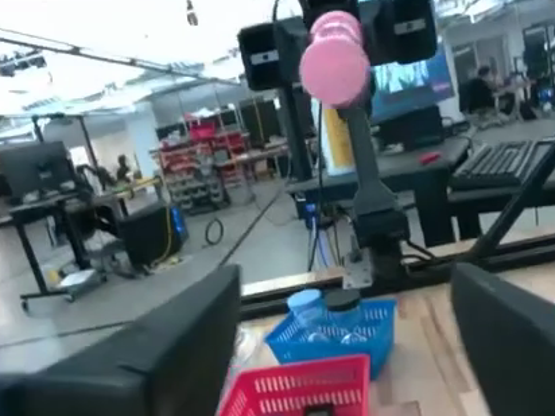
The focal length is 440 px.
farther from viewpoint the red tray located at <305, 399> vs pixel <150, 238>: pixel <150, 238>
